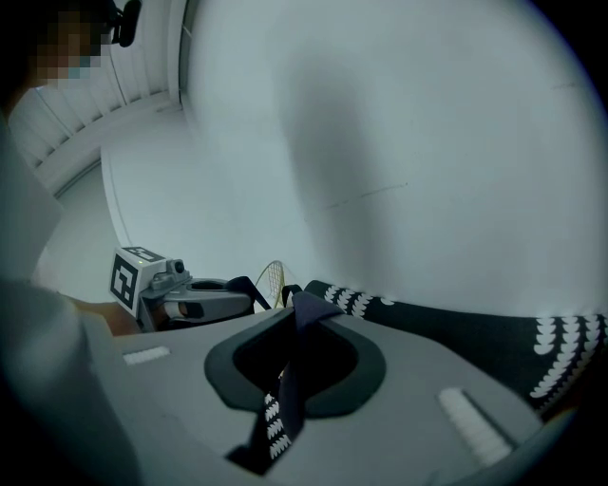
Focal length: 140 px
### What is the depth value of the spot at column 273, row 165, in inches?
20.6

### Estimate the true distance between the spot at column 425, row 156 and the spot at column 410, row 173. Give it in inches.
1.6

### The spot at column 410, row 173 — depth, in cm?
21.7

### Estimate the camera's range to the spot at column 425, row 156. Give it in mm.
183

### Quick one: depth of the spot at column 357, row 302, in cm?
45.1

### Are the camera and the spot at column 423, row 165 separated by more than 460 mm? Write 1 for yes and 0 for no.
0

